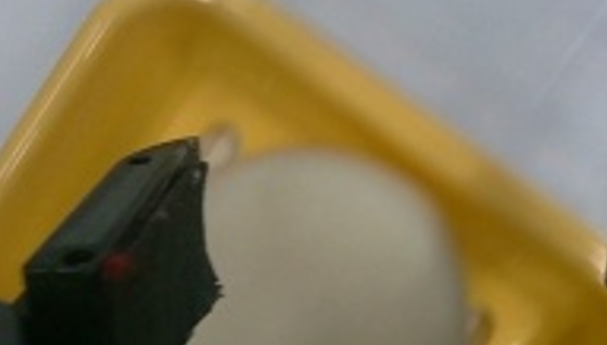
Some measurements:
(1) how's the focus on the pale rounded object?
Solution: soft and blurry
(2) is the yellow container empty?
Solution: no
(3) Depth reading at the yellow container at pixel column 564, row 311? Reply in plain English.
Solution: In camera coordinates, the yellow container at pixel column 564, row 311 has a depth of 15.5 cm.
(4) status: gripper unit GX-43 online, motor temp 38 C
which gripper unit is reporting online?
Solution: Unit GX-43 is reporting online.
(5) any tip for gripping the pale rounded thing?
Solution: Close slowly and grip it evenly from both sides, since the curved surface could slip.
